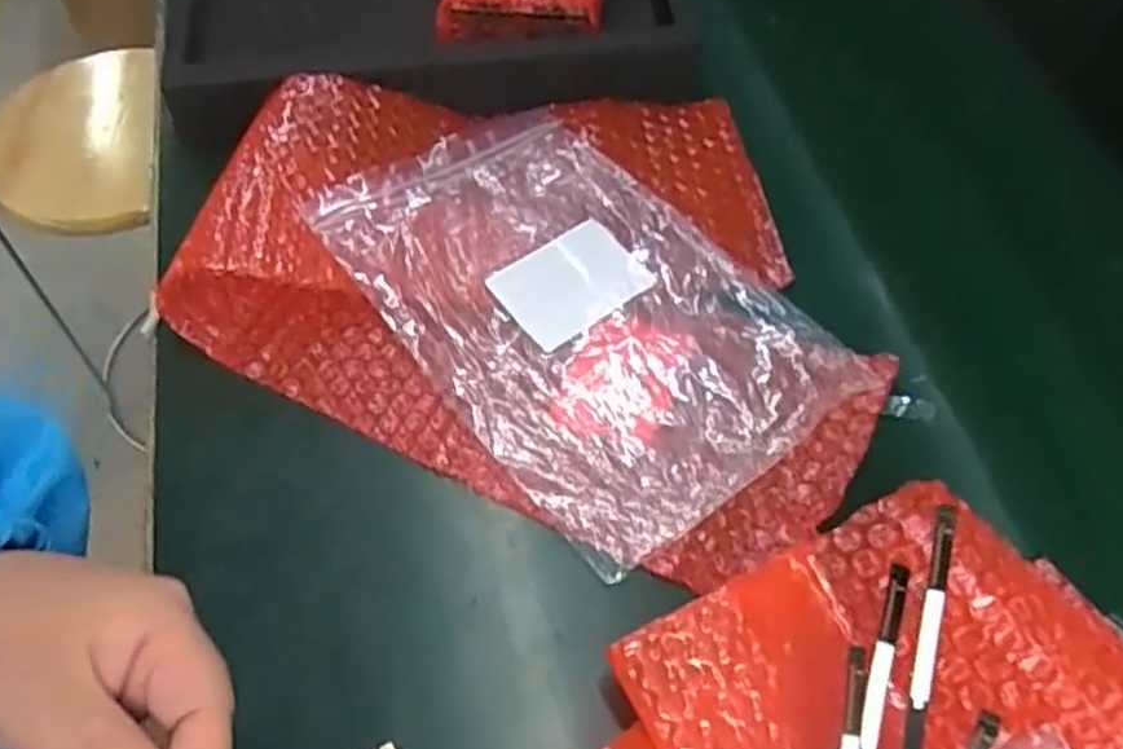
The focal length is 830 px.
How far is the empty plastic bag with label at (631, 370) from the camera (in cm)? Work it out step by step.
Opposite edges: (443, 138), (735, 503)
Real size: about 22.3 cm
Size in the image = sqrt((735 - 443)^2 + (503 - 138)^2) = 467 px
Distance from the camera = focal length * real size / size in the image = 830 * 22.3 / 467 = 39.6 cm
